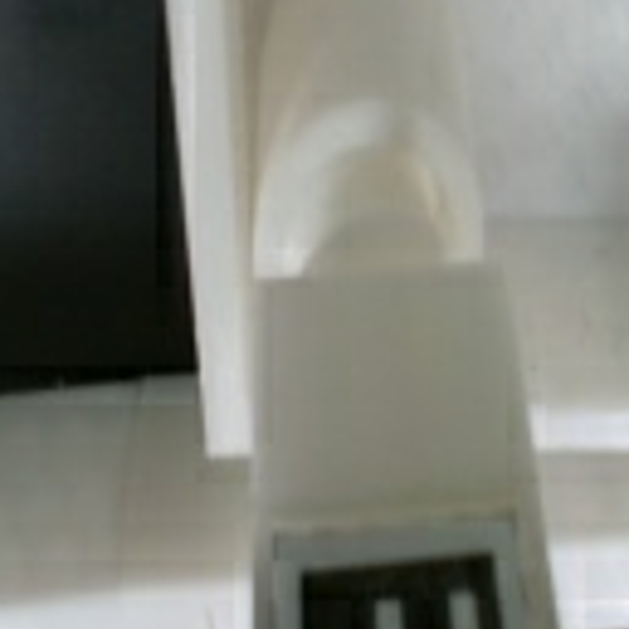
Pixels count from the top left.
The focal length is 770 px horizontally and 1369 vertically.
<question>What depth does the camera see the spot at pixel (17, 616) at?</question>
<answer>14.7 cm</answer>
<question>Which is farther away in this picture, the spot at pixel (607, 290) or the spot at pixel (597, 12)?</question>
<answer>the spot at pixel (607, 290)</answer>
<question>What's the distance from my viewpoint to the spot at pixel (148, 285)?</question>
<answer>15.2 cm</answer>
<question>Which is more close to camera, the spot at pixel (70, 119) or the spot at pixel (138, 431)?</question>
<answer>the spot at pixel (70, 119)</answer>
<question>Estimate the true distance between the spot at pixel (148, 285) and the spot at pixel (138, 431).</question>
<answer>1.8 cm</answer>
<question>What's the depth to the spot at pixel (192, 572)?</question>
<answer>14.6 cm</answer>
